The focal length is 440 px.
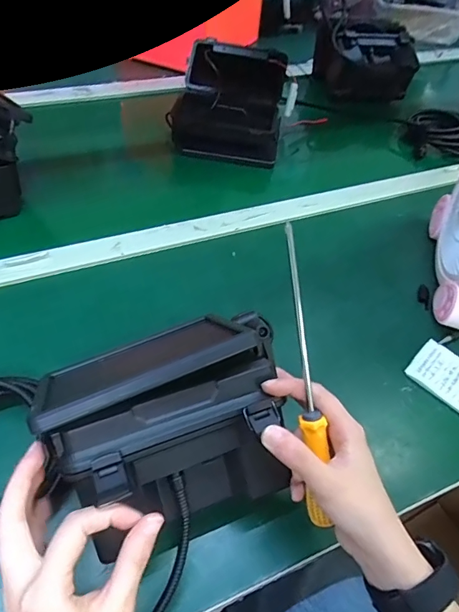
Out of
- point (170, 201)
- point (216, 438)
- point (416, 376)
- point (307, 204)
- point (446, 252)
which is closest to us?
point (216, 438)

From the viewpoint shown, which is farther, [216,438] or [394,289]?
[394,289]

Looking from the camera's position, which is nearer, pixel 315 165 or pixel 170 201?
pixel 170 201

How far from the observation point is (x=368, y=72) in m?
0.859

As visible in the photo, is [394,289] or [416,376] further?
[394,289]

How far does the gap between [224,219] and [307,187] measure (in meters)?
0.515

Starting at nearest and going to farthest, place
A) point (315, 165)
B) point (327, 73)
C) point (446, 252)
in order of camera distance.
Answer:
point (446, 252) < point (327, 73) < point (315, 165)

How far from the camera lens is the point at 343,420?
1.089 ft

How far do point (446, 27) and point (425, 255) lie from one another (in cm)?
94.4

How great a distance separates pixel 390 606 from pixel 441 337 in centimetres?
31.2

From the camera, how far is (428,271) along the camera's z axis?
0.601 metres

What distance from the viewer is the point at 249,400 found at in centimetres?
33.6

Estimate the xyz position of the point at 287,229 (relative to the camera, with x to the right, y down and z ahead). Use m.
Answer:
(0.041, -0.054, 0.307)

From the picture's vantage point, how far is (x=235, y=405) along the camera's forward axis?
1.088ft

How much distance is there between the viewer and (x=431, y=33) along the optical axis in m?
1.173

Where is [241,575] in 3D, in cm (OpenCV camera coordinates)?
(1.0, 22.8, 36.8)

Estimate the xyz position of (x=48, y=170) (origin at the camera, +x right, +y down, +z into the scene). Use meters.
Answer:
(-0.317, -0.238, 0.763)

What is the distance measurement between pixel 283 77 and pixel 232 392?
65.2cm

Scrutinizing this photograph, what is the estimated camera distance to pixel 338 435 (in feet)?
1.088

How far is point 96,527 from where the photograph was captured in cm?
26.7

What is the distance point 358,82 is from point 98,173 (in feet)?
1.793

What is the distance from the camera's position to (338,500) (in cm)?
30.0
